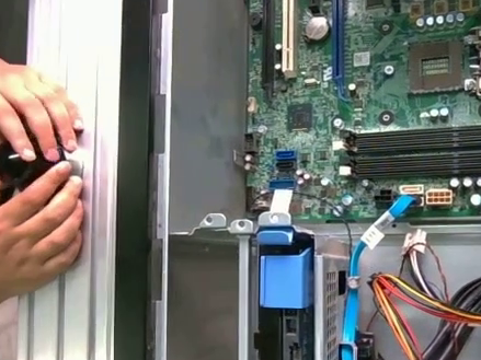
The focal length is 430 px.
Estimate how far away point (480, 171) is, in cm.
32.0
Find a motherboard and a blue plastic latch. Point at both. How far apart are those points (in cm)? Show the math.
Motherboard: at (396, 84), depth ~ 34.6 cm
Blue plastic latch: at (286, 274), depth ~ 21.6 cm
Offset across the image ~ 16.5 cm
Depth offset = 34.6 - 21.6 = 13.0 cm
Straight-line distance = sqrt(offset across the image**2 + depth offset**2) = sqrt(16.5**2 + 13.0**2) = 21.0 cm
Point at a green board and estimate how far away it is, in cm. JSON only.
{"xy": [384, 35], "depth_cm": 35.0}
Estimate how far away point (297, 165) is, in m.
0.365
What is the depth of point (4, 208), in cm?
40.6
